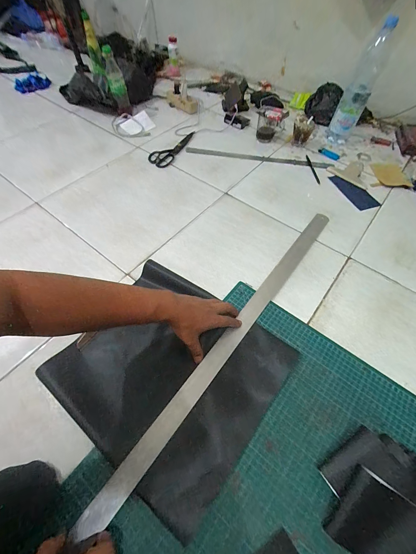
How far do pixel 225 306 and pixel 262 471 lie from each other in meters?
0.277

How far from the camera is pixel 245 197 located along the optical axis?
76.8 cm

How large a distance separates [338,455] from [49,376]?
51.2 centimetres

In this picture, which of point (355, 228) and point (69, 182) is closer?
point (355, 228)

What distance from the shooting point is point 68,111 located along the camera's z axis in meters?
1.047

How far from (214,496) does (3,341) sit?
1.590 feet

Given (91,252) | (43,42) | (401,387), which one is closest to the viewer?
(401,387)

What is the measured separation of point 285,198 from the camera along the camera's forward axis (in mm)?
770

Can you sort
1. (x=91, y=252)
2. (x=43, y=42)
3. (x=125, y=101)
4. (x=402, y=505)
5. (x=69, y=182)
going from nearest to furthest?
(x=402, y=505)
(x=91, y=252)
(x=69, y=182)
(x=125, y=101)
(x=43, y=42)

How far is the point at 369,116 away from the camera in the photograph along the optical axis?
101.8 centimetres

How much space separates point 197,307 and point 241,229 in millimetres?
325

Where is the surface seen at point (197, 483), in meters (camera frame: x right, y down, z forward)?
(-0.016, 0.322, 0.384)

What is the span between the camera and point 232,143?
950 mm

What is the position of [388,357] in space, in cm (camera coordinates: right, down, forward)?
(36.2, 16.2, 49.4)

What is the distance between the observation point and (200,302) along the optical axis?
468 millimetres

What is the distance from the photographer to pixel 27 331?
0.997 ft

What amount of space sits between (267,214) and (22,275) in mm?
612

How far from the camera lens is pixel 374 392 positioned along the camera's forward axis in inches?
18.10

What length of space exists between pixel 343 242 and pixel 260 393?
0.458 meters

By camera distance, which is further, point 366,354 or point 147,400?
point 366,354

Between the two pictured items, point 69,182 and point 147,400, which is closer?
point 147,400

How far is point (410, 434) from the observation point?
0.425 metres

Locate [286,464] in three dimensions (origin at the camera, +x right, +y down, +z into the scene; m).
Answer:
(0.127, 0.304, 0.398)
